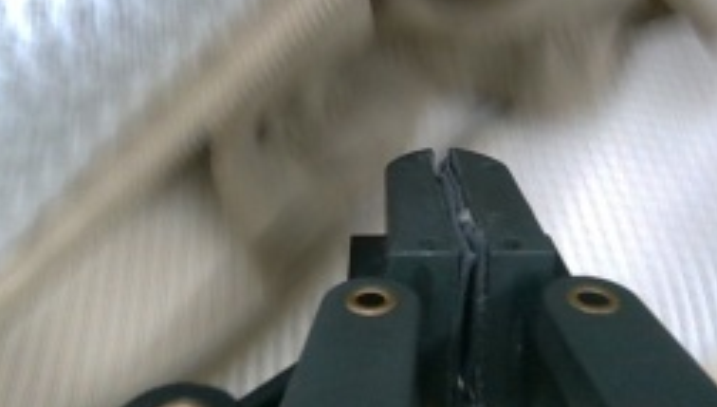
[request] From the camera, how far is the beige cloth at (473,32)?
(A) 15 cm
(B) 26 cm
[reply] A
[request] Based on this photo, what's the distance between point (533,374) and the beige cloth at (473,32)?
(A) 9 cm
(B) 6 cm
[reply] A
[request] How far from the camera would you say point (561,66) is?
(A) 22 cm
(B) 14 cm
[reply] B
